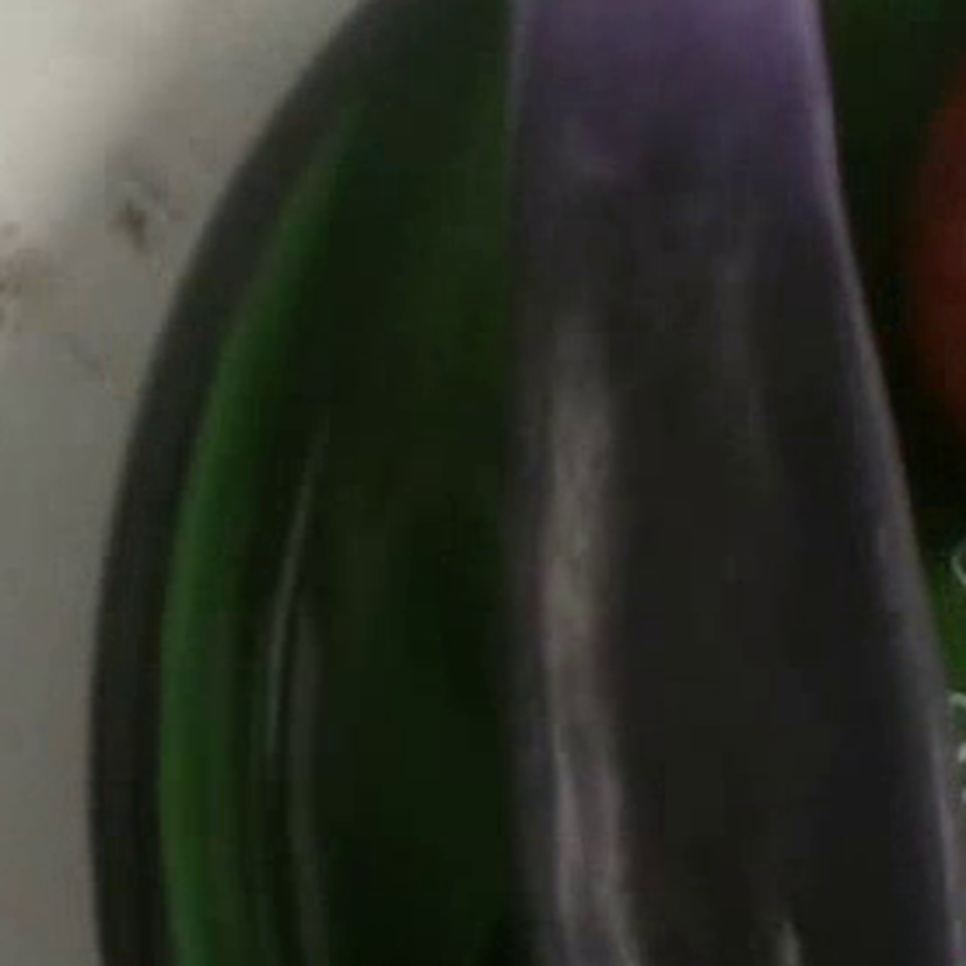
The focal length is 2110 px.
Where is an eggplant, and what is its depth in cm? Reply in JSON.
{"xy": [736, 810], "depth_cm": 15.5}
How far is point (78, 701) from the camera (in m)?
0.20
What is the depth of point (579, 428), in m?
0.16
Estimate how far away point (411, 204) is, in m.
0.20
